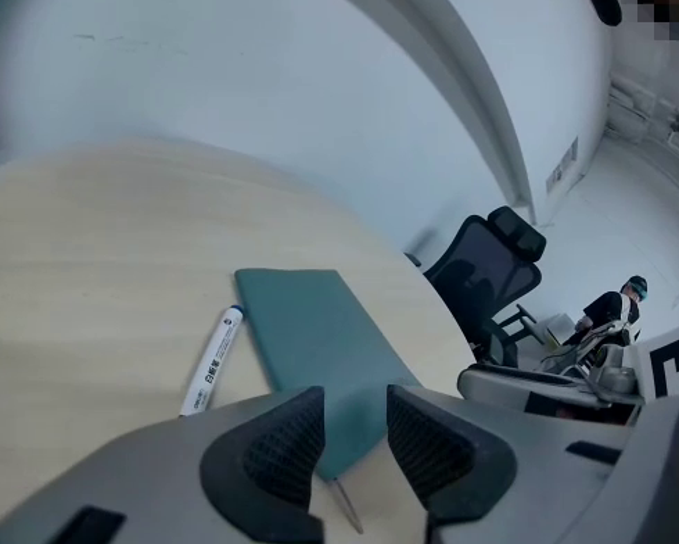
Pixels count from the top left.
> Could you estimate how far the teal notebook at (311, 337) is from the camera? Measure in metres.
Somewhere near 0.222 metres.
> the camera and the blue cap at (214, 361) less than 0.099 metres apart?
No
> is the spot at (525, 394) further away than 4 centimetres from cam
Yes
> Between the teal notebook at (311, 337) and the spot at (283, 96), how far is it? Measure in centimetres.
Around 82.5 centimetres, point to point.
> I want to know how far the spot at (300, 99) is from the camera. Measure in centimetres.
65.2 centimetres.
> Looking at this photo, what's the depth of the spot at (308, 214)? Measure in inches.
Somewhere near 21.6 inches.
